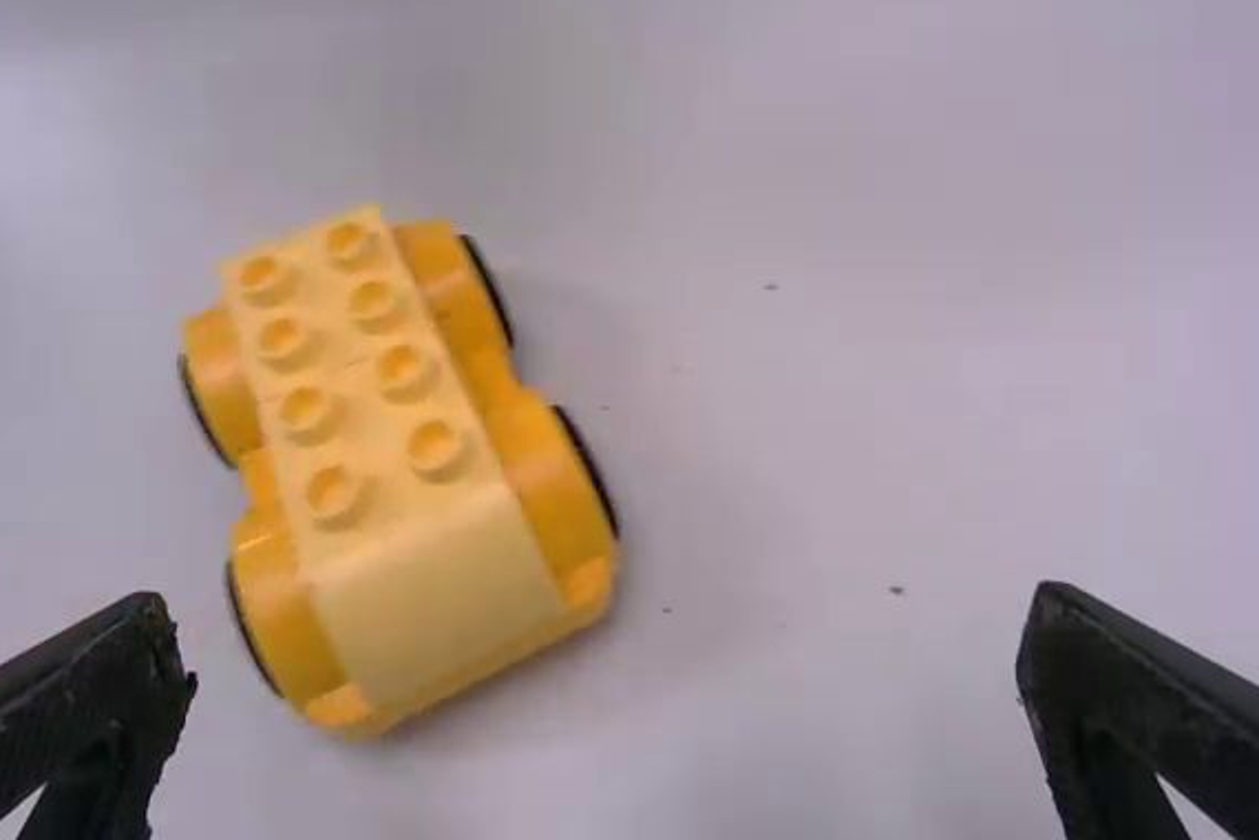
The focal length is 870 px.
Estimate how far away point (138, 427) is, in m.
0.191
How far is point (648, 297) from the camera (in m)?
0.199
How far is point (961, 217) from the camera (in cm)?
20.4
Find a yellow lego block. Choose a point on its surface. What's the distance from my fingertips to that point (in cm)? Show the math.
Where the fingertips would meet: at (601, 637), depth: about 9.5 cm
Yellow lego block: at (427, 536), depth: about 12.8 cm
Forward = object depth - fingertip depth = 12.8 - 9.5 = 3.3 cm
Right of the fingertips: about -2.5 cm
Down from the fingertips: about -0.3 cm
Distance = sqrt(forward^2 + right^2 + down^2) = sqrt(3.3^2 + (-2.5)^2 + (-0.3)^2) = 4.2 cm
